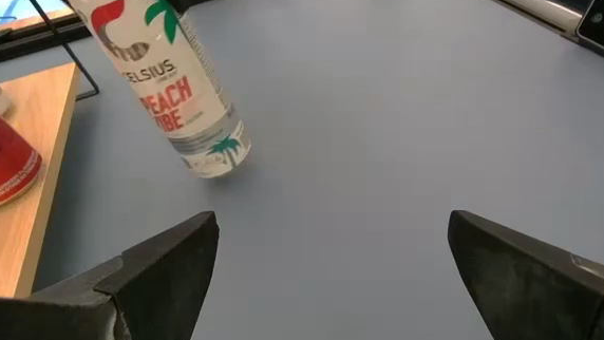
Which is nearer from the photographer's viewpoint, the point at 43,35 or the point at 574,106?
the point at 574,106

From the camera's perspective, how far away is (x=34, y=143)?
0.324m

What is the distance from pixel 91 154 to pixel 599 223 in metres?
0.476

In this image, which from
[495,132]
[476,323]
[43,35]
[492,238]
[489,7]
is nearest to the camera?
[492,238]

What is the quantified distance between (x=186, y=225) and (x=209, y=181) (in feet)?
0.801

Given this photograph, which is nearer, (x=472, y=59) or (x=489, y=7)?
(x=472, y=59)

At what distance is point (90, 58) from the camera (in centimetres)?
57.0

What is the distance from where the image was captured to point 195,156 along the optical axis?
0.897 feet

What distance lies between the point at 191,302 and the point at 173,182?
0.881ft

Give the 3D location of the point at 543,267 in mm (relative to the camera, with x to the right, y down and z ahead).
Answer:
(50, 20, 70)

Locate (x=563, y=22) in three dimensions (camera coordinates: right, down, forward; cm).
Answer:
(32.6, -18.4, 42.2)

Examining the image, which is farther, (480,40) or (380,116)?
(480,40)

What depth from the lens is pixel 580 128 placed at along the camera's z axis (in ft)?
1.011

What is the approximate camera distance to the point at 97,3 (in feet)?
0.617

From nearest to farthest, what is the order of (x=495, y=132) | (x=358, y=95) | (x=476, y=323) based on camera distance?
(x=476, y=323) → (x=495, y=132) → (x=358, y=95)

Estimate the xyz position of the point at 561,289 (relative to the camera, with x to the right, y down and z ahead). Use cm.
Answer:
(5.1, 2.3, 6.6)

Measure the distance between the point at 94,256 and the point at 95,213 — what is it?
50 millimetres

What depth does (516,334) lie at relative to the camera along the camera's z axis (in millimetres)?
78

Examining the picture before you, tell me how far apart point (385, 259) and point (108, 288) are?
0.699ft

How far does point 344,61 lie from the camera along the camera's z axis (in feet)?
1.486

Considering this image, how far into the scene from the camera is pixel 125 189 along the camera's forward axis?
33.9 cm

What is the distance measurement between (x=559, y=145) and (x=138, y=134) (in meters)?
0.430

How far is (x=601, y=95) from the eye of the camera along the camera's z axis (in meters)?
0.335
